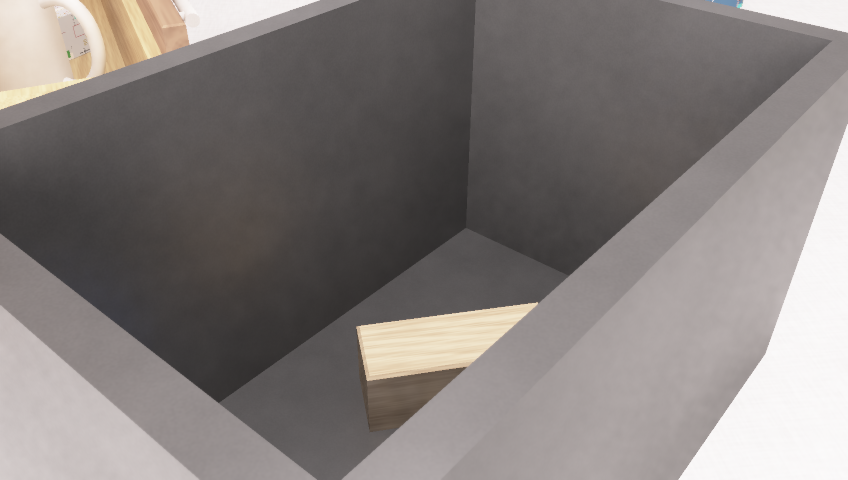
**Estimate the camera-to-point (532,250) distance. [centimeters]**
46.2

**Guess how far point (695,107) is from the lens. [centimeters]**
35.4

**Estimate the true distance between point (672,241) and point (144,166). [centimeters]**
19.2

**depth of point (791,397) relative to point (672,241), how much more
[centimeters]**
18.6

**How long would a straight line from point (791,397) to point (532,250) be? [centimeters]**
15.9

